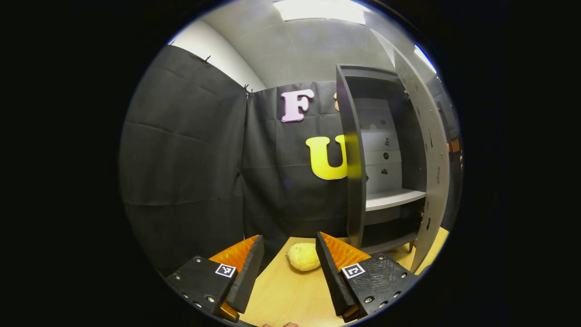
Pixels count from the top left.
Which is closer: the pale shelf near (392, 198), the surface at (239, 103)?
The pale shelf near (392, 198).
which of the surface at (360, 71) and the surface at (268, 257) does the camera see from farther away
The surface at (268, 257).
For this image, determine the depth of the surface at (292, 225).
Around 0.969 m.
Which of the surface at (293, 270) and the surface at (218, 136) is at the front, depth-wise?
The surface at (293, 270).
If I'm looking through this camera, how far away is the surface at (408, 180)?
Around 0.602 m.
